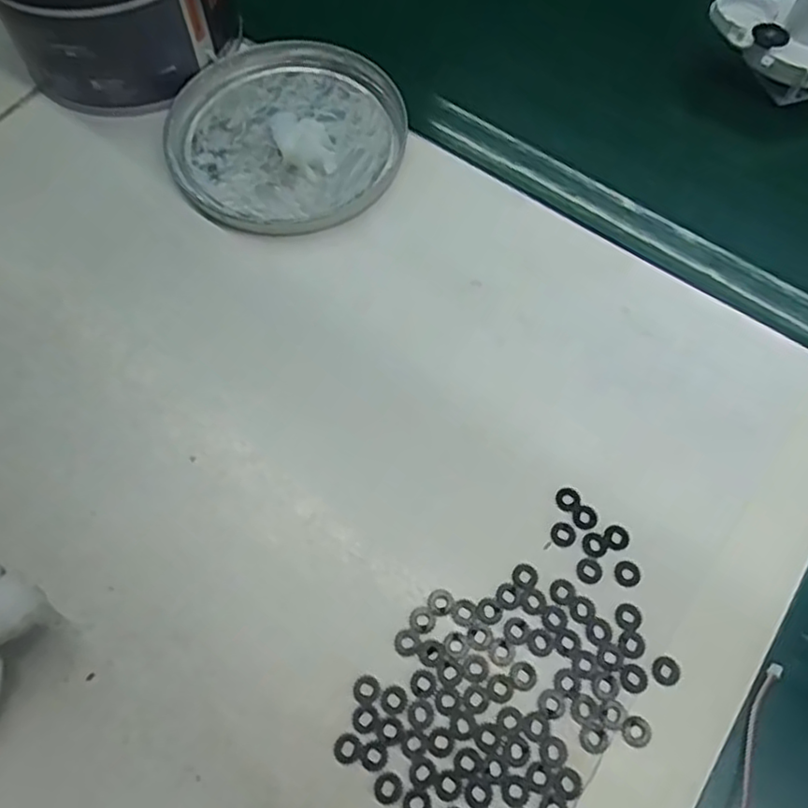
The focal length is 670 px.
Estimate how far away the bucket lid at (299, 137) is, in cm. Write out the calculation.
Edge pixels: (163, 136), (408, 136)
Actual size ≈ 13.9 cm
Size in pixels = 408 - 163 = 245 px
Depth = focal length × actual size / size in pixels = 670 × 13.9 / 245 = 38.0 cm
